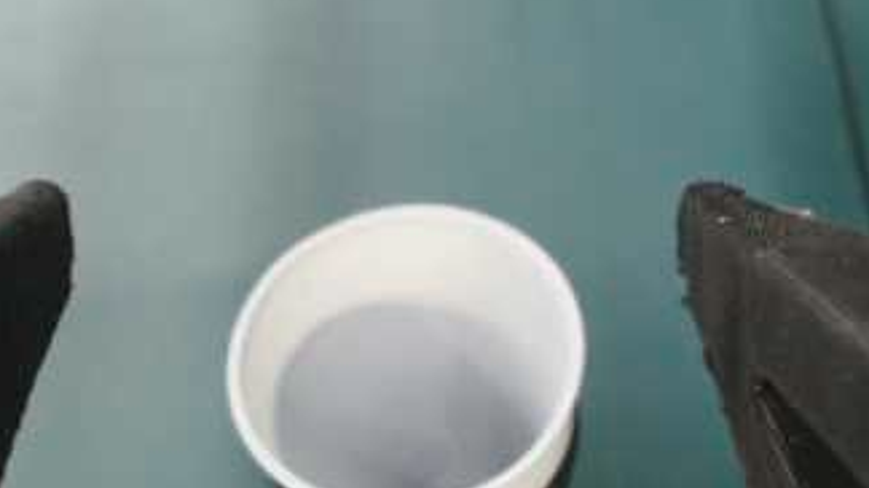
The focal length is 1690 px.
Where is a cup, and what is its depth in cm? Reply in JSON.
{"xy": [411, 344], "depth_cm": 41.0}
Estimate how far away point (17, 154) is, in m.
0.51
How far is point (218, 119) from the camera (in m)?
0.52
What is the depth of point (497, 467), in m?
0.43
